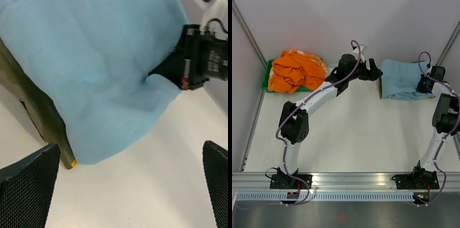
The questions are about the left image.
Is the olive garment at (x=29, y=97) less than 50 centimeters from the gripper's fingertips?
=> yes
